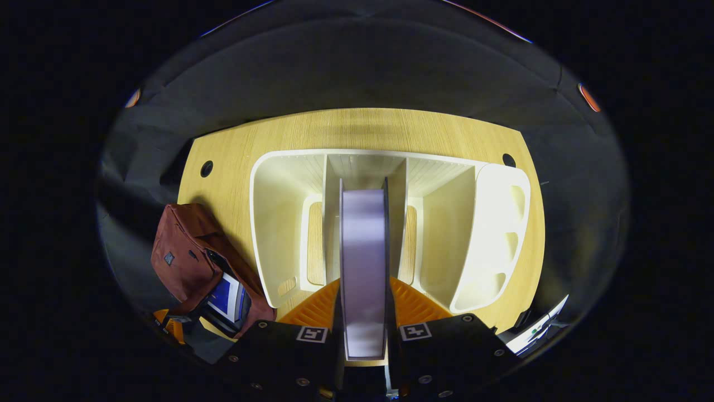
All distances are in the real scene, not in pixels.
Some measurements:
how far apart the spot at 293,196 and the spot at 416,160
about 0.211 m
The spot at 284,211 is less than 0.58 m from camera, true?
yes
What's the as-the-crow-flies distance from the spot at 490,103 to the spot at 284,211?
about 0.483 m
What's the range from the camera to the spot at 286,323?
about 0.069 m
